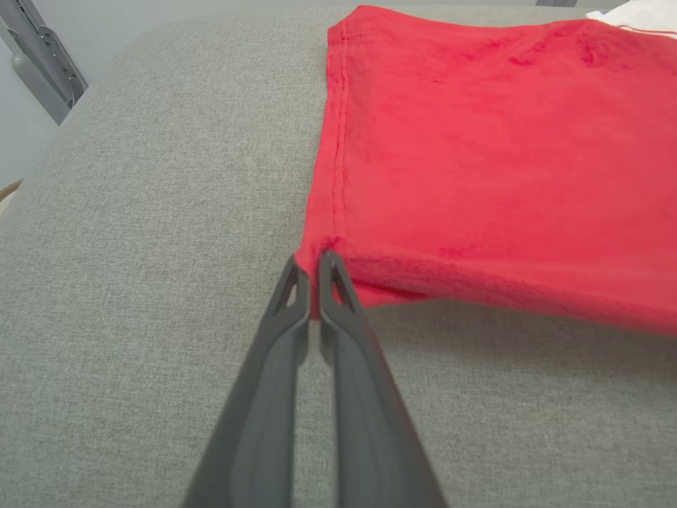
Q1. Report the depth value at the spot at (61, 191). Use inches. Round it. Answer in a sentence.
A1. Judging by eye, the spot at (61, 191) is 9 inches from the camera.

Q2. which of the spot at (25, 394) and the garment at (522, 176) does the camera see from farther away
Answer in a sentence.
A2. Of the spot at (25, 394) and the garment at (522, 176), the one with the larger depth is the garment at (522, 176).

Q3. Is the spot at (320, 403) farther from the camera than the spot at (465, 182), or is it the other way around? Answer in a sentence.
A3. Depth comparison of the spot at (320, 403) and the spot at (465, 182): the farther is the spot at (465, 182).

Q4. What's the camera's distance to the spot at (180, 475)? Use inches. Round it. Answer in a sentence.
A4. From the lens, the spot at (180, 475) is about 6 inches away.

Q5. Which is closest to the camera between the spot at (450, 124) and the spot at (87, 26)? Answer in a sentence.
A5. Looking at the spot at (450, 124) and the spot at (87, 26), what sits nearer the lens is the spot at (450, 124).

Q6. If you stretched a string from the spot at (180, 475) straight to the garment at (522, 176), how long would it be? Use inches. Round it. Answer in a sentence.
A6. The distance of the spot at (180, 475) from the garment at (522, 176) is about 10 inches.

